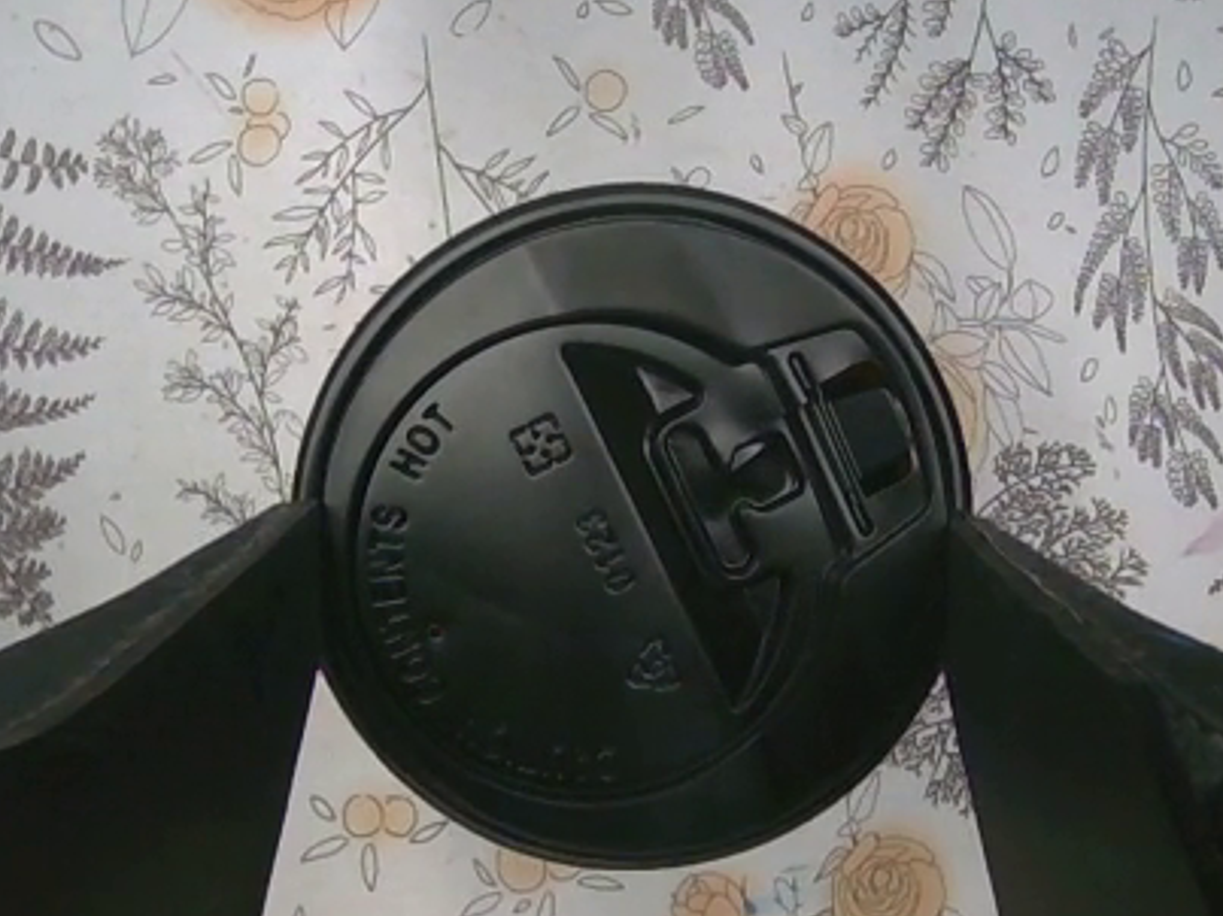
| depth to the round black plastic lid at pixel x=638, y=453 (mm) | 145 |
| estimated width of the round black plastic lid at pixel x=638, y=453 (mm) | 80 |
